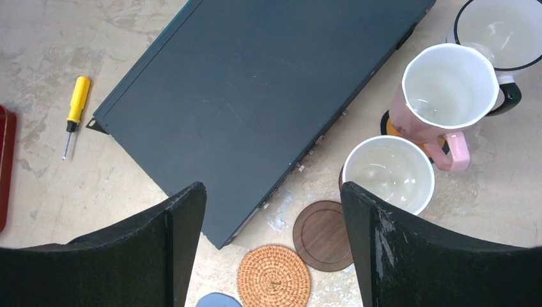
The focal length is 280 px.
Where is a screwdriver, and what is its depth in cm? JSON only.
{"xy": [84, 81], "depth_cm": 47.3}
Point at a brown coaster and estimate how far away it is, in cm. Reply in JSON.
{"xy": [321, 236], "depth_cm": 36.0}
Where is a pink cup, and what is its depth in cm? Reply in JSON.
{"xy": [445, 99], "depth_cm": 30.5}
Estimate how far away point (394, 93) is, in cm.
37.9
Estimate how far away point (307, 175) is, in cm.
38.3
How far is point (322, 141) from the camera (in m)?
0.386
